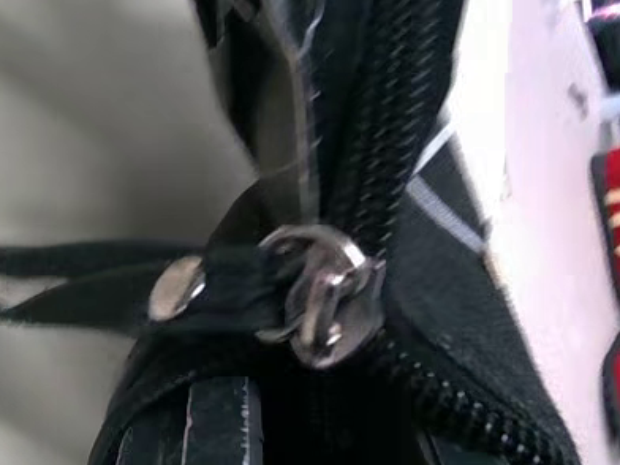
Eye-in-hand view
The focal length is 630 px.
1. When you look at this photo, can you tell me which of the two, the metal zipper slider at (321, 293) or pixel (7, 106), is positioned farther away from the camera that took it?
Pixel (7, 106).
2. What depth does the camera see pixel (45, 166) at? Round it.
5 inches.
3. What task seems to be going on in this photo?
A zipper on a black fabric item, possibly a bag, seems to be being opened or closed.
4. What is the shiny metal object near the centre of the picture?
A zipper slider
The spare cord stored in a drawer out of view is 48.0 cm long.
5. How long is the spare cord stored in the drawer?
48.0 cm
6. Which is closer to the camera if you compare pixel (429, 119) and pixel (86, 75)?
Pixel (429, 119).
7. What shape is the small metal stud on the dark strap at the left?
It looks round, like a small disc seen at an angle.
